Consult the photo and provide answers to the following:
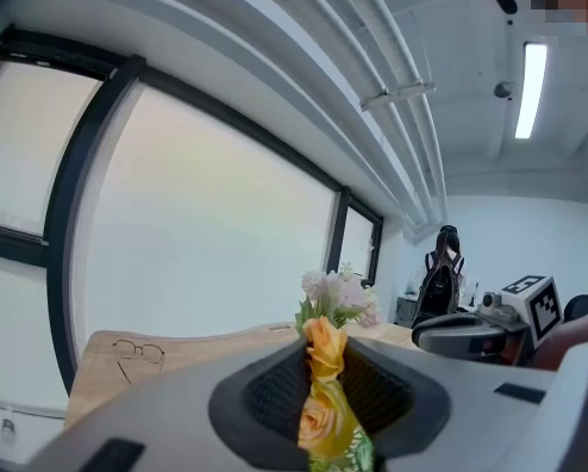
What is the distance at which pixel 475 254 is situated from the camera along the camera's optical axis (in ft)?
5.988

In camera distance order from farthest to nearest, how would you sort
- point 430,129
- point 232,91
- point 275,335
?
point 430,129 > point 232,91 > point 275,335

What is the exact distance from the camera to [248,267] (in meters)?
1.083

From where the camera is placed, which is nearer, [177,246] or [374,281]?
[177,246]

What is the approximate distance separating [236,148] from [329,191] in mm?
858

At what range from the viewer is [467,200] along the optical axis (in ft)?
6.755

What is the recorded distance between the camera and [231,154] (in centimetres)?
99.1

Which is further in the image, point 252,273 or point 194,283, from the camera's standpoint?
point 252,273

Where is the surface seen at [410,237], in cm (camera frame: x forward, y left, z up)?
(247.1, -182.1, -1.0)

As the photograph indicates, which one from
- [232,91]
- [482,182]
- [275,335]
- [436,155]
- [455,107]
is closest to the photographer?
[275,335]

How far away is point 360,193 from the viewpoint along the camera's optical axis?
1646 millimetres

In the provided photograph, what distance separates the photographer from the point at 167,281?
2.625 ft

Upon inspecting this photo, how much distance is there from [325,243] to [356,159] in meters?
0.736

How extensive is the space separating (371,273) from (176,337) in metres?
2.062

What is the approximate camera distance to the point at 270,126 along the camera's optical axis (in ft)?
3.296

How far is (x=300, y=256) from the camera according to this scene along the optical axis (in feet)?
4.449

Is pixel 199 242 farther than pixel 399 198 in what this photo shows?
No

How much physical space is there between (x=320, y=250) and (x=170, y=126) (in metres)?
1.311

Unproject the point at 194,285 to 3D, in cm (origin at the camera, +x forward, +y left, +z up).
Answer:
(88.3, 52.7, -25.1)

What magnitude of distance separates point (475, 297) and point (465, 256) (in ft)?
2.031

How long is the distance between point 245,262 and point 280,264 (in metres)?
0.257

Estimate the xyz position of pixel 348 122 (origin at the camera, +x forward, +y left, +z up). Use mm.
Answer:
(1080, -345, 783)

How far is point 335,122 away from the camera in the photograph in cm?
104.7
